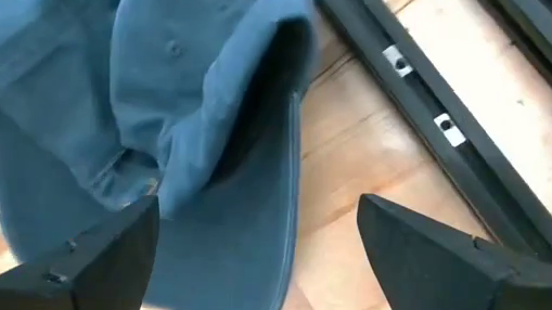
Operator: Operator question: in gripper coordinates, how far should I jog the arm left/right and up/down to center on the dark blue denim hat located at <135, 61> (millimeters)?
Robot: Left: 62 mm / up: 33 mm.
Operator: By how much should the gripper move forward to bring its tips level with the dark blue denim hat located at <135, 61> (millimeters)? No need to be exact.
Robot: 95 mm.
